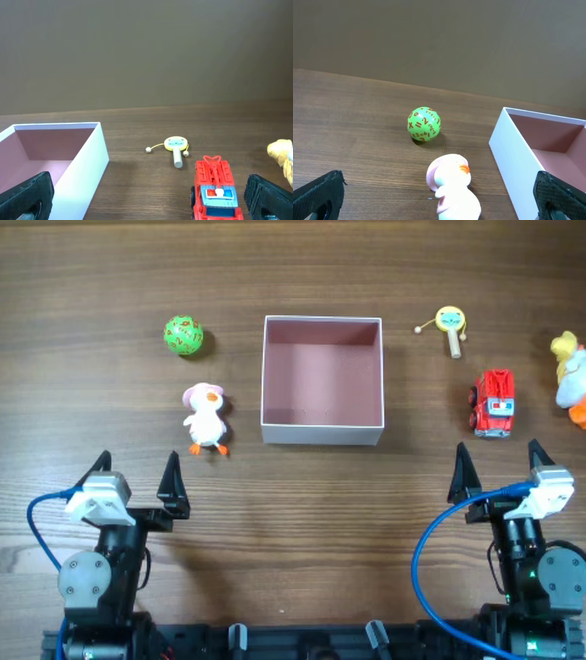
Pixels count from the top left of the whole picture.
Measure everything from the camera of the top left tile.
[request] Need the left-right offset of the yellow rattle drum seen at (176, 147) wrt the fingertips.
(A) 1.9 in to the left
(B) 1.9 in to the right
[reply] B
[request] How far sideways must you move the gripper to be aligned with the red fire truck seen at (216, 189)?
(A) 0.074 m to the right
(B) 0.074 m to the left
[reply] A
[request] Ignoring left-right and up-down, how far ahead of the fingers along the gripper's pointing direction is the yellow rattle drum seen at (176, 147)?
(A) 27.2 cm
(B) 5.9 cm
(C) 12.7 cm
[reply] A
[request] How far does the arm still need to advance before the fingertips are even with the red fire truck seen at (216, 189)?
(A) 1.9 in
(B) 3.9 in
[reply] B
